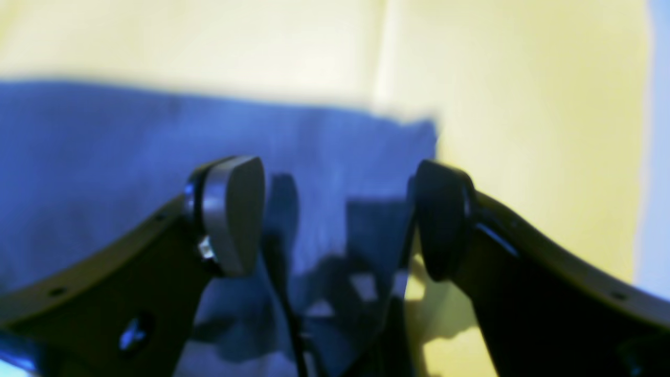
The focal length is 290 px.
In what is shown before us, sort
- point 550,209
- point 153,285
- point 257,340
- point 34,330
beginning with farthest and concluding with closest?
point 550,209
point 257,340
point 153,285
point 34,330

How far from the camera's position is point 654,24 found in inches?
7.64

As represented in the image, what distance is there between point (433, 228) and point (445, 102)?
0.103m

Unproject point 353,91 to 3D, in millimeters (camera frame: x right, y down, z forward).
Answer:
(9, -54, 160)

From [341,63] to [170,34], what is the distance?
0.088 metres

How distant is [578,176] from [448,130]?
9.8cm

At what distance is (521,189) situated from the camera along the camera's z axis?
179 mm

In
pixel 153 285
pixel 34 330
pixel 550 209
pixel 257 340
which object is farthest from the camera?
pixel 550 209

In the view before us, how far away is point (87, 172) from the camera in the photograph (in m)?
0.134

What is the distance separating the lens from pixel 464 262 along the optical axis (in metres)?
0.082

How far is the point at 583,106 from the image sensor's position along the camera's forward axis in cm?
18.6

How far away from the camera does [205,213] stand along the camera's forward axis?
76mm

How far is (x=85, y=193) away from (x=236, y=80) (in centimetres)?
9.0

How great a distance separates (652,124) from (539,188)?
0.103m

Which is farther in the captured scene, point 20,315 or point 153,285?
point 153,285

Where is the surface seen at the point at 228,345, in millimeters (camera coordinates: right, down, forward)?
(-48, 69, 126)

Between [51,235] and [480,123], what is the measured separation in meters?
0.231

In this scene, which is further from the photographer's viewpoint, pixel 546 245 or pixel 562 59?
pixel 562 59

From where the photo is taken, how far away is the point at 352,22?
16.1 cm

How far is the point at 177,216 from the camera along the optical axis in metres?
0.075

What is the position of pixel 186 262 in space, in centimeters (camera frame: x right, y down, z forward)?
(-4.0, 1.9, 7.6)

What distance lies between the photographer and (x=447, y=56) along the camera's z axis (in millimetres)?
168
